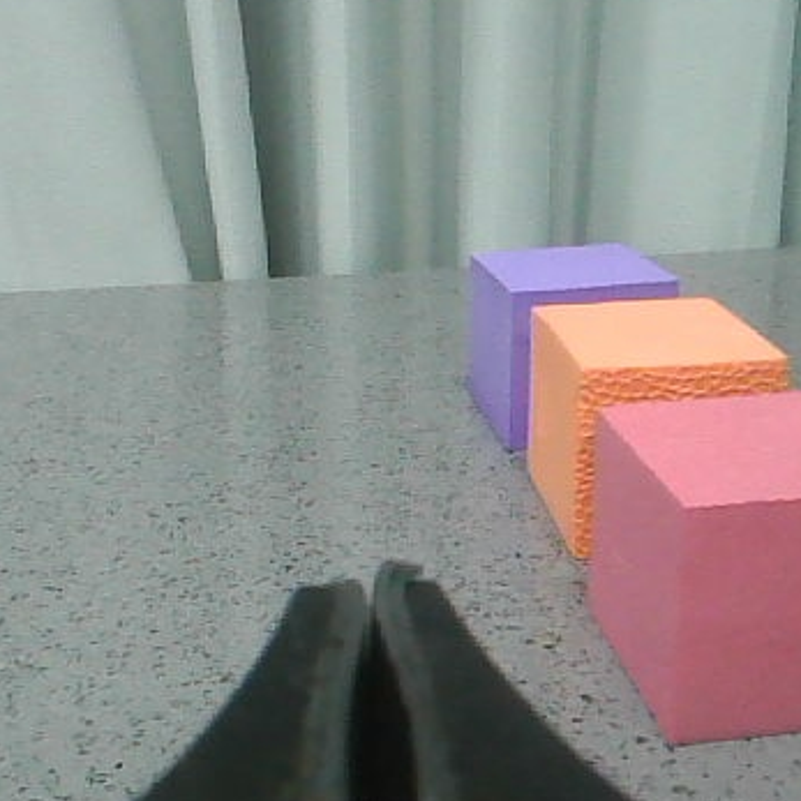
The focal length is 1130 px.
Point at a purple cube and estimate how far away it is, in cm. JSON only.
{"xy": [513, 282], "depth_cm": 39.9}
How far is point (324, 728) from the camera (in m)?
0.087
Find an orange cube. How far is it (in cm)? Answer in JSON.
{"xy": [626, 352], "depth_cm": 32.3}
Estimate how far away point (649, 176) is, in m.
0.671
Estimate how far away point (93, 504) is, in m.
0.376
